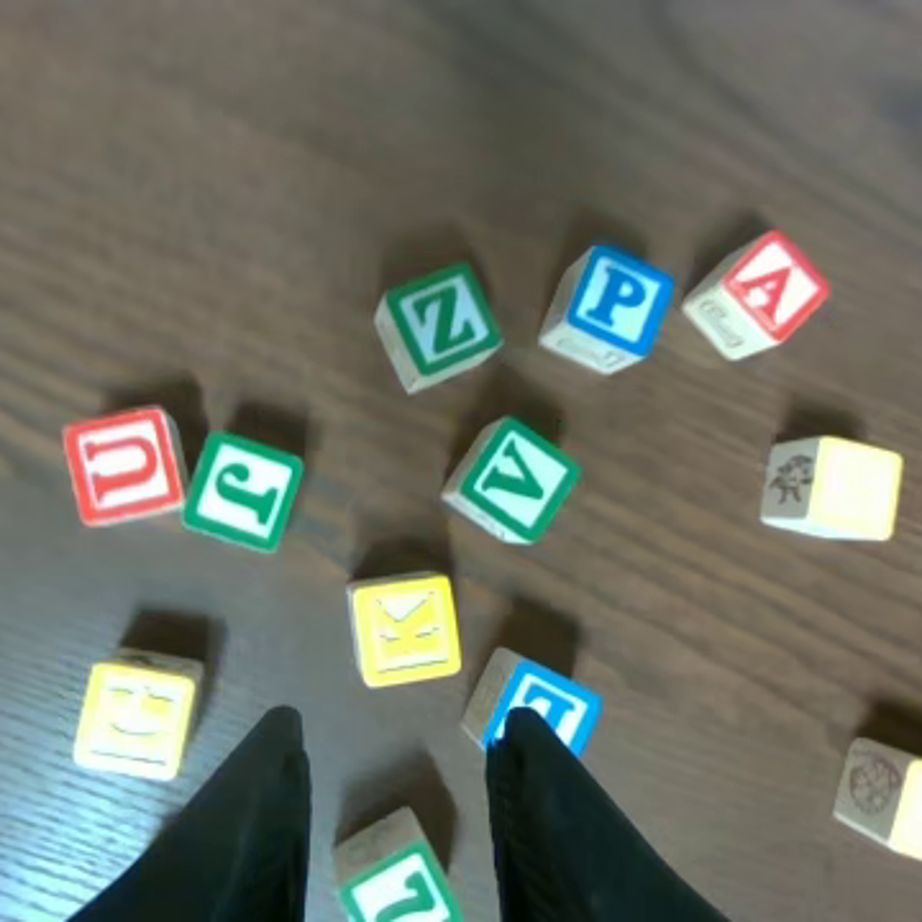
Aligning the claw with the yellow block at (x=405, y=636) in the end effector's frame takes 0.005 m right and 0.087 m down.
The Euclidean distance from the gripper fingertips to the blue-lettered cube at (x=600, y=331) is 0.201 m.
